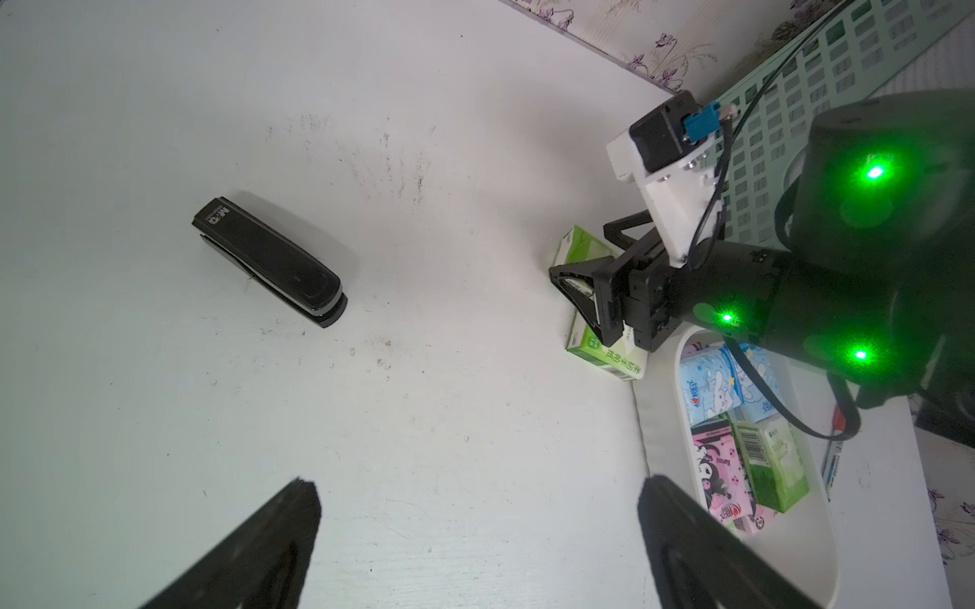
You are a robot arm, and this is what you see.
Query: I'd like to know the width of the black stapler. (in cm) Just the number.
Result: 3.1
